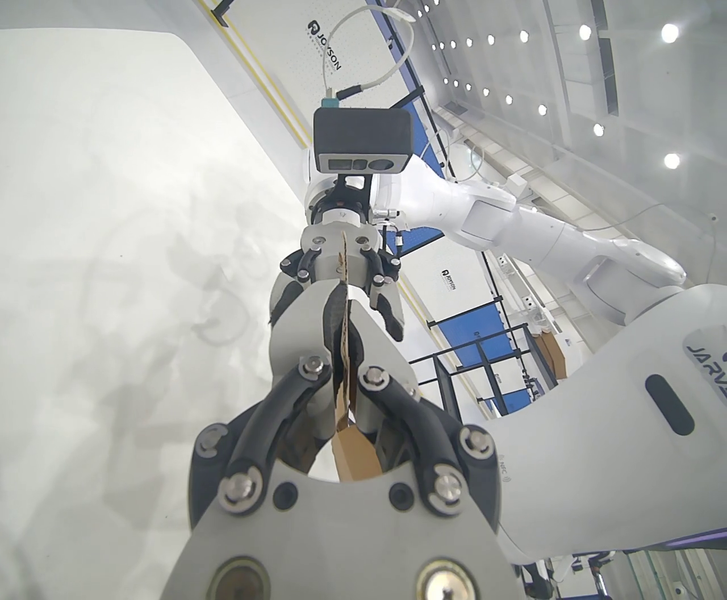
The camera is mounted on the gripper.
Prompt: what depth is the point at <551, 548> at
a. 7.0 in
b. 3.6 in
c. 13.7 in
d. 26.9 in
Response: c.

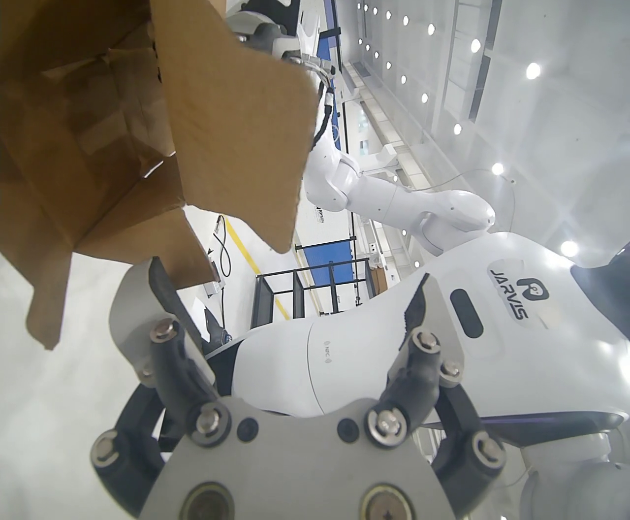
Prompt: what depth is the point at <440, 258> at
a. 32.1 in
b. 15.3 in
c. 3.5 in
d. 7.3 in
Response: b.

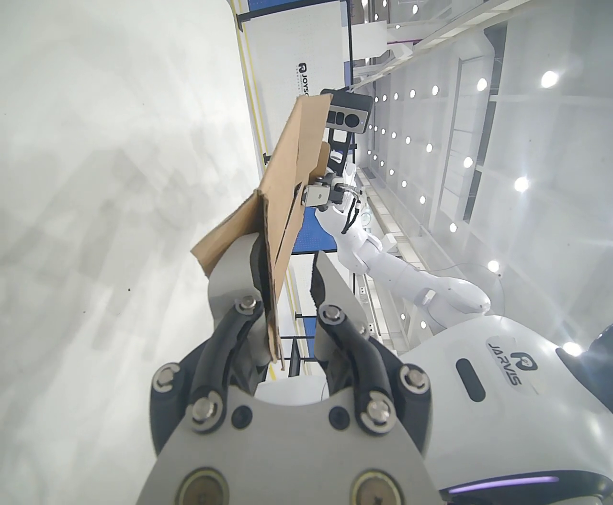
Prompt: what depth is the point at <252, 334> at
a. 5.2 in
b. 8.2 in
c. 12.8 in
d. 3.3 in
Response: d.

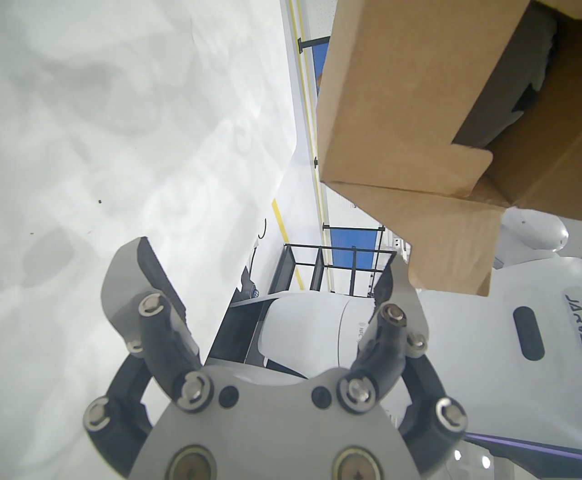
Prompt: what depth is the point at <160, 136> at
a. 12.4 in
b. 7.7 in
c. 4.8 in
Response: b.

